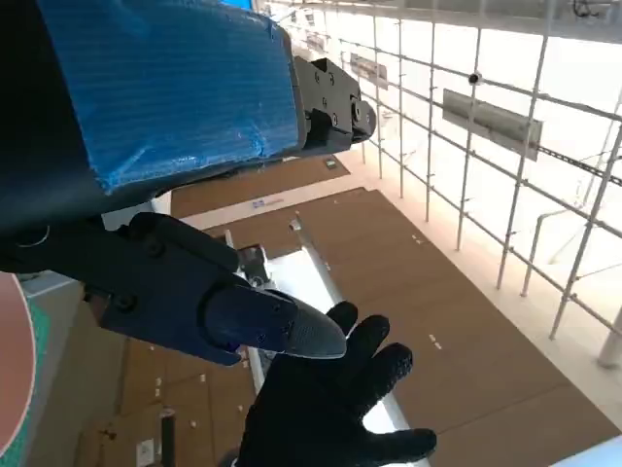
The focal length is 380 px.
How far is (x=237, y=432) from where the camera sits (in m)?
2.09

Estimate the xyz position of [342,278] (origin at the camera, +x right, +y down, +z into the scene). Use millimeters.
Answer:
(256, 333, 2980)

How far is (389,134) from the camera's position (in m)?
4.36

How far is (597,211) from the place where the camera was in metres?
2.33

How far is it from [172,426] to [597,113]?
2.97 metres

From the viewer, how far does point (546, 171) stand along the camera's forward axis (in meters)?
2.62

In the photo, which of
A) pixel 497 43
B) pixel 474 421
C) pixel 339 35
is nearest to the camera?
pixel 474 421

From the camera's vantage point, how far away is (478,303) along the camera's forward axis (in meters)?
2.64

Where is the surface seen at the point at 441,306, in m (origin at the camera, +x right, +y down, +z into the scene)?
(0.913, 0.491, 2.631)

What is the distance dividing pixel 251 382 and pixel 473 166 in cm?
250.4

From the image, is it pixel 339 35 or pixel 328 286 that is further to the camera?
pixel 339 35

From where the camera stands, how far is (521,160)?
270.7 centimetres

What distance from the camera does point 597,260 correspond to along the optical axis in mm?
2473

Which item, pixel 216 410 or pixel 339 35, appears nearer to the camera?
pixel 216 410

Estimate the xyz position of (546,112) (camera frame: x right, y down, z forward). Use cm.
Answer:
(156.5, -81.6, 249.4)

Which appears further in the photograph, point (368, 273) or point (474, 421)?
point (368, 273)

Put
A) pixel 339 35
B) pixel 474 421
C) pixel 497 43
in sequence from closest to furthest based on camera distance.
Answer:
pixel 474 421 < pixel 497 43 < pixel 339 35

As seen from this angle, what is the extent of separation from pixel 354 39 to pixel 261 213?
2442 mm

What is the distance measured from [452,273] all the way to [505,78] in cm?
148.3

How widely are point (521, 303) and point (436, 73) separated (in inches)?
81.33

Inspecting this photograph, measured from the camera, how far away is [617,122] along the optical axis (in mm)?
2098

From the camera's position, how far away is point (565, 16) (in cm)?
211.2

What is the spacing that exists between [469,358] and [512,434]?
1.546 ft
